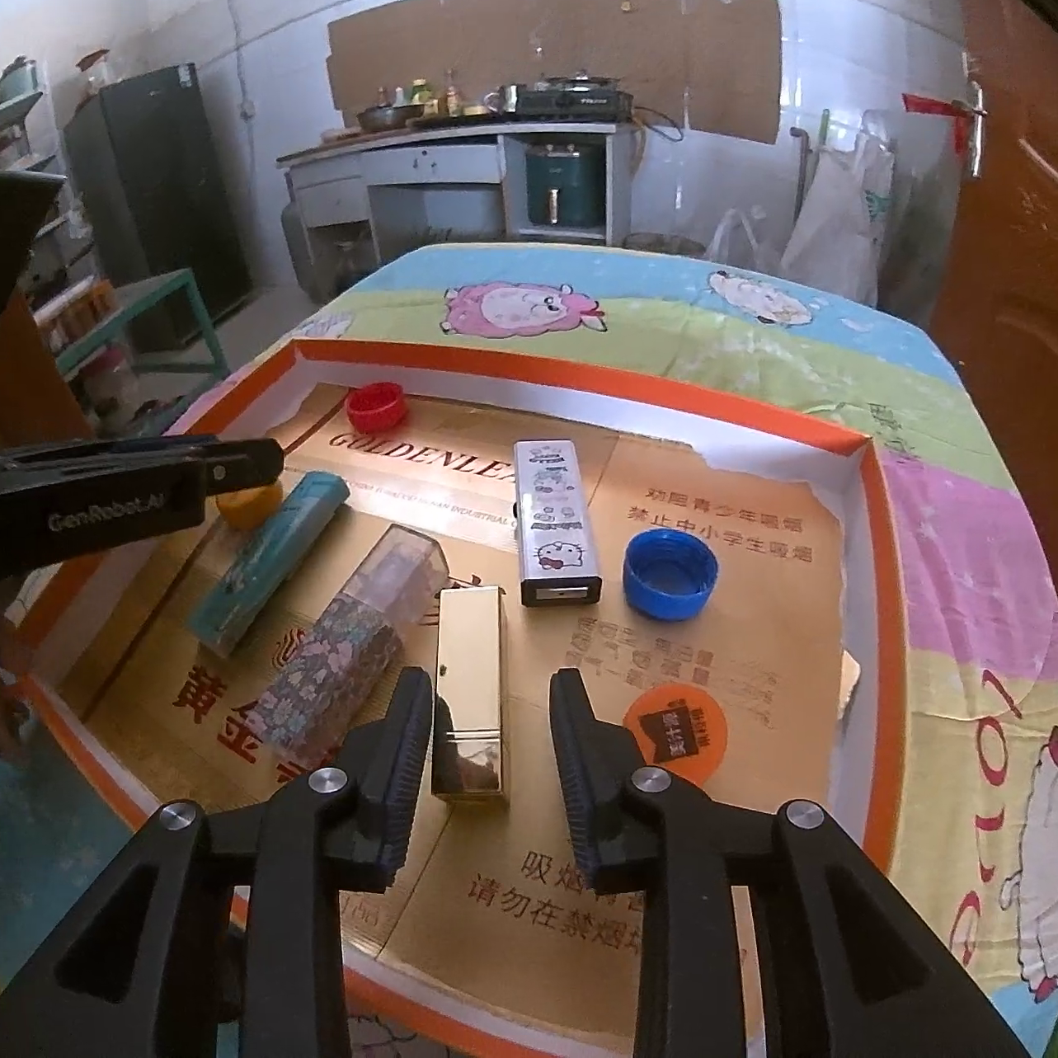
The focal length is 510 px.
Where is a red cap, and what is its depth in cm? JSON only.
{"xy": [378, 408], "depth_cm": 24.6}
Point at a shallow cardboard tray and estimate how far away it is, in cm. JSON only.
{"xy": [870, 498], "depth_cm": 15.7}
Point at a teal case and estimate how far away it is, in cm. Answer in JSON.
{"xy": [273, 556], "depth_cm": 17.5}
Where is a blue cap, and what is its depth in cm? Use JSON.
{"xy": [669, 577], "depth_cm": 15.8}
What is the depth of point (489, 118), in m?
1.096
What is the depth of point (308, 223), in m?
1.563
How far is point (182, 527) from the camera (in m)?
0.115
